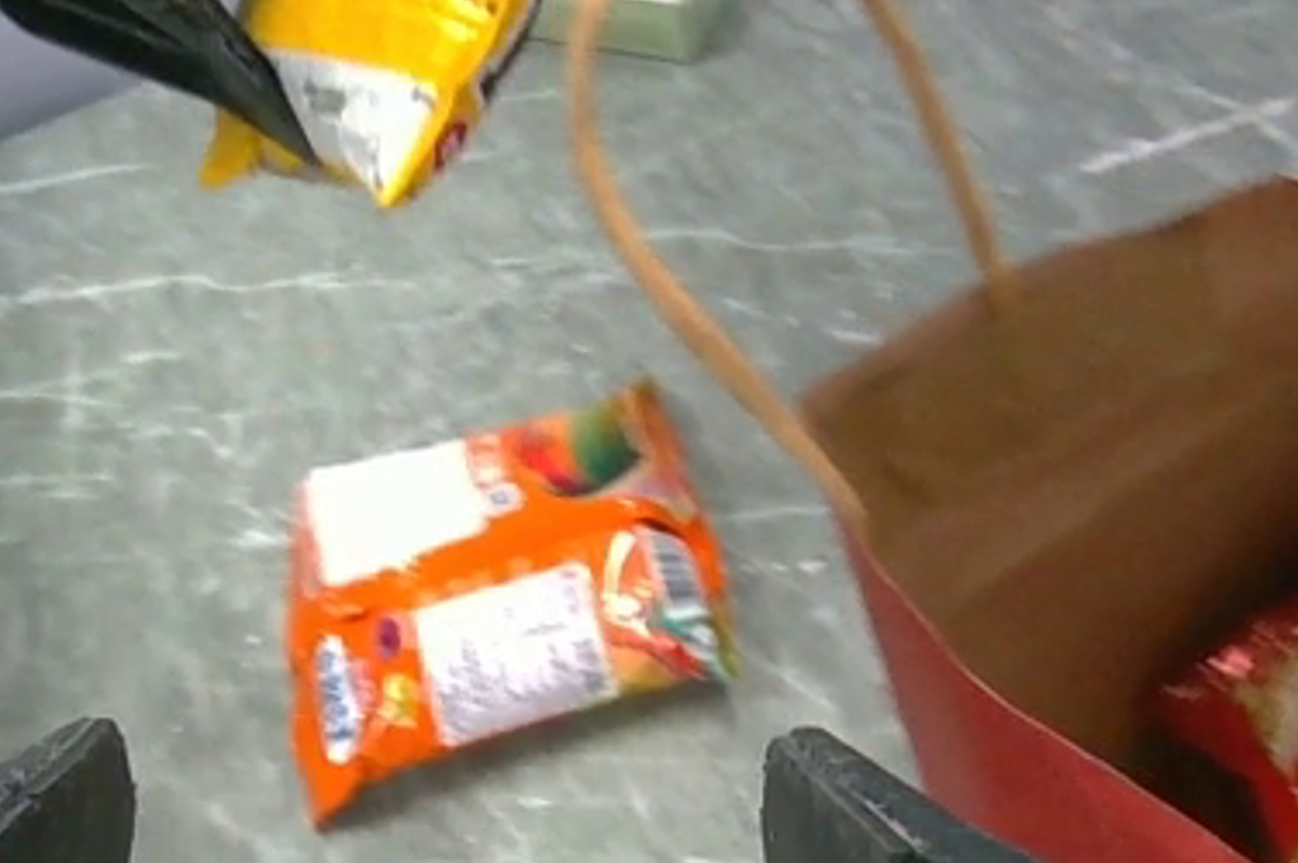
the red-orange packet at pixel <509, 578>-the yellow packet at pixel <391, 43> closer to camera = yellow packet
the red-orange packet at pixel <509, 578> physical width (inches) = 6.1
